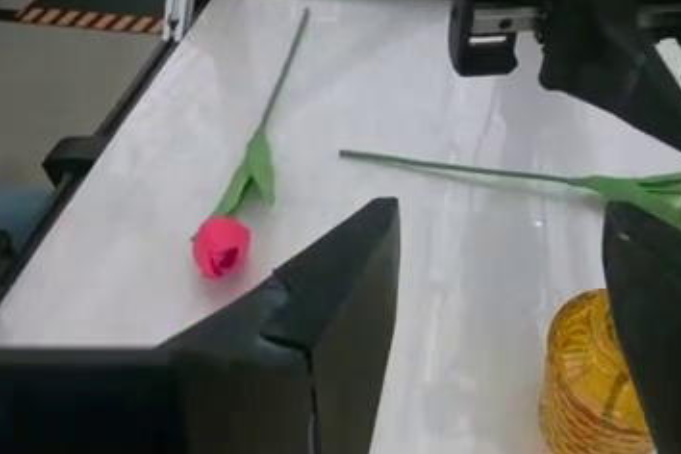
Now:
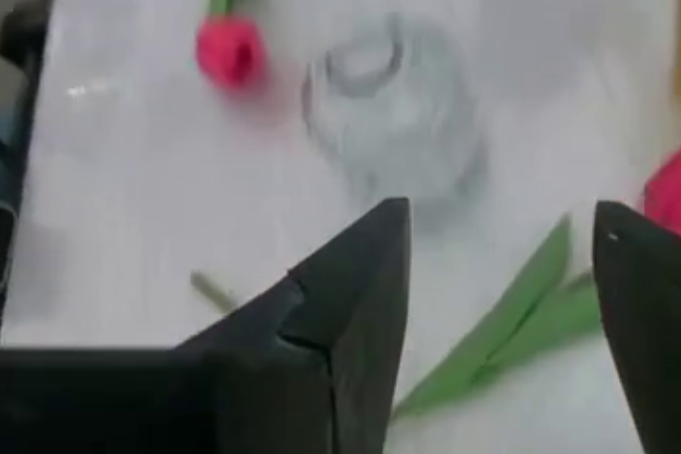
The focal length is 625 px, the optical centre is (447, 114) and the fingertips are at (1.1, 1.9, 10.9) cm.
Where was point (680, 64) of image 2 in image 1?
[541, 403]
